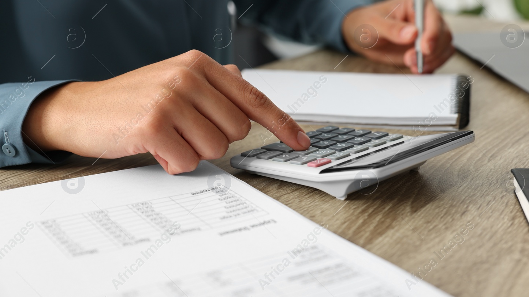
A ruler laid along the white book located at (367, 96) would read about 19.6 cm.
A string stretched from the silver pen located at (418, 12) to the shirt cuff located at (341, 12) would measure 14.7 cm.
